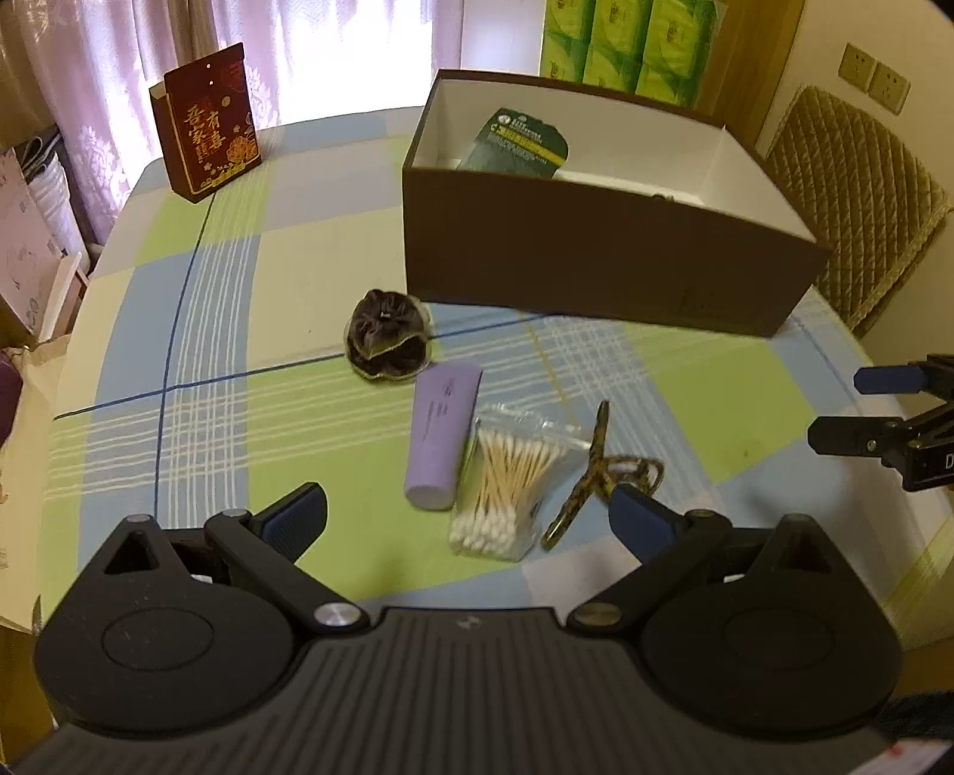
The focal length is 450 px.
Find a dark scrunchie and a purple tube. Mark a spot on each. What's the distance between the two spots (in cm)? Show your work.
Dark scrunchie: pixel (388, 334), depth ≈ 27.3 cm
Purple tube: pixel (443, 434), depth ≈ 24.8 cm
Gap in the image plane ≈ 6.8 cm
Depth gap = 27.3 − 24.8 = 2.5 cm
Distance = √(gap in the image plane² + depth gap²) = √(6.8² + 2.5²) = 7.2 cm
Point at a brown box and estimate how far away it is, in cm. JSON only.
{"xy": [596, 262], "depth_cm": 29.1}
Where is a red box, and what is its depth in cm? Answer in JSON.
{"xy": [208, 127], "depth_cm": 35.4}
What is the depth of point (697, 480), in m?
0.260
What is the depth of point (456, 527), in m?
0.221
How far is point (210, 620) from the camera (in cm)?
5.2
